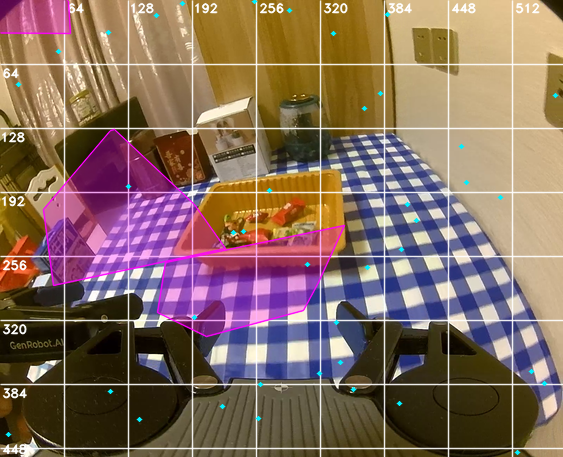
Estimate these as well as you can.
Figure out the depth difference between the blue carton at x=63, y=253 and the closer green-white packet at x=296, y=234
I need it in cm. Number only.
33.8
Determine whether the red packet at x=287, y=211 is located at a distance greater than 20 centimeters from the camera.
yes
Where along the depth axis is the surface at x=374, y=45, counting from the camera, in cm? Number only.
53.7
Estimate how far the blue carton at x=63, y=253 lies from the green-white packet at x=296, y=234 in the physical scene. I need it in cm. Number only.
95.3
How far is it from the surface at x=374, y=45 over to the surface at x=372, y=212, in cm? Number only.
49.2
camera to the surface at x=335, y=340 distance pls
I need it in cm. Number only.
31.8
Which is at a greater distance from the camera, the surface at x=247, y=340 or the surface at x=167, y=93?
surface at x=167, y=93
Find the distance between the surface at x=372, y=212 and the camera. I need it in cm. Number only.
48.2
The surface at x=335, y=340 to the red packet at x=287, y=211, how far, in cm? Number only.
26.0
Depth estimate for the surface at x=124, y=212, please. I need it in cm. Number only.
70.2
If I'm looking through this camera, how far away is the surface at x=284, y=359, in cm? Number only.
31.4
